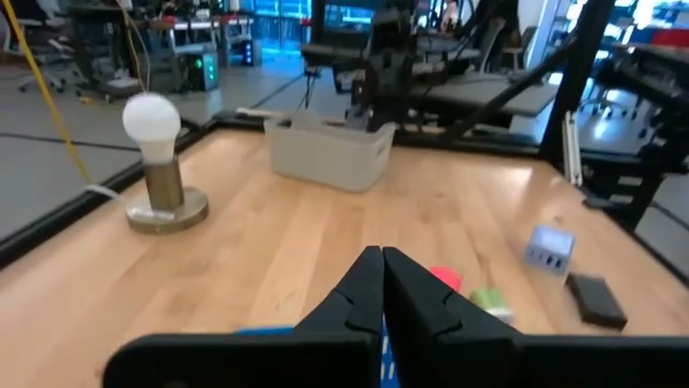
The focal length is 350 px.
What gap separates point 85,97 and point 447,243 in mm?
4863

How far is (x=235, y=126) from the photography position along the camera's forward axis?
0.790m

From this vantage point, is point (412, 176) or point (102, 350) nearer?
point (102, 350)

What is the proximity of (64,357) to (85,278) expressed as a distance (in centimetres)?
9.6

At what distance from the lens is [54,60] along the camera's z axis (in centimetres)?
421.9

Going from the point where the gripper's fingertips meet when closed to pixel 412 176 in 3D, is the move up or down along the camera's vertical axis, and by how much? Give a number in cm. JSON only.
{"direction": "up", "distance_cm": 5.8}

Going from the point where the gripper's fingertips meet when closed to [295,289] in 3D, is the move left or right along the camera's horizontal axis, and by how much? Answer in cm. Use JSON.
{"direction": "left", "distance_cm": 6.3}

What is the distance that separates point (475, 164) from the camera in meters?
0.707

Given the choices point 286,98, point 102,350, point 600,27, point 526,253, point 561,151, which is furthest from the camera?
point 286,98

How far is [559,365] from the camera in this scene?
36 millimetres

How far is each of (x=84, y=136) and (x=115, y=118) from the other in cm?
59.1

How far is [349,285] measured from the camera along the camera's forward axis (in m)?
0.078

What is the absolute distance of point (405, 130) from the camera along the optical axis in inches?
31.49

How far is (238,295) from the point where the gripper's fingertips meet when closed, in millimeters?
269

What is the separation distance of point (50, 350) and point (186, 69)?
4.982m

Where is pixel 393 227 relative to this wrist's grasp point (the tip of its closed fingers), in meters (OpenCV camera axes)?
(0.052, 0.022, 0.359)

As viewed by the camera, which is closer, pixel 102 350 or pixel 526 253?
pixel 102 350

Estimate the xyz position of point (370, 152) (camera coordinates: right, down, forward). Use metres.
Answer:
(0.035, -0.067, 0.521)

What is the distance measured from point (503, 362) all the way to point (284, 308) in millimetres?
313

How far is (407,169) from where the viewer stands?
657mm

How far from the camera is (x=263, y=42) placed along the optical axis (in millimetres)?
5066

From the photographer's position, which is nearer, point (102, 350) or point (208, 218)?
point (102, 350)

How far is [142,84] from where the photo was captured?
3.946 meters

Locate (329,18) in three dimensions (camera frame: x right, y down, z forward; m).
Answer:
(-0.058, -0.596, 1.157)

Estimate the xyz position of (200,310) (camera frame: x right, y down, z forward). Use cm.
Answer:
(-13.4, 10.4, 31.8)

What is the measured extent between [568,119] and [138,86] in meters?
4.673

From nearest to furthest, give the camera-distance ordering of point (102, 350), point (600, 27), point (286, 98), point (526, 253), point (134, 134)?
point (102, 350), point (134, 134), point (526, 253), point (600, 27), point (286, 98)
